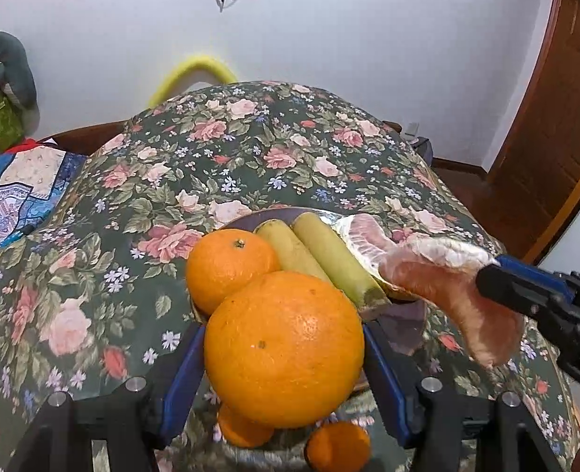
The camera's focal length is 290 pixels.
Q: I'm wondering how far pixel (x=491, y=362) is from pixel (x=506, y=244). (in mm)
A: Roughly 1783 millimetres in a straight line.
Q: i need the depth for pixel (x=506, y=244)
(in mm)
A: 1417 millimetres from the camera.
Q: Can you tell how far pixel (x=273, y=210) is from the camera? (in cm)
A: Looks like 29.5 centimetres.
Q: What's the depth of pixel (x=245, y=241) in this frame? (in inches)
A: I'd say 7.5 inches.
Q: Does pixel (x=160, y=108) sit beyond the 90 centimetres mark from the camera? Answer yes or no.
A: No
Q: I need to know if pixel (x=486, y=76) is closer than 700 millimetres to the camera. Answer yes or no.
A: No
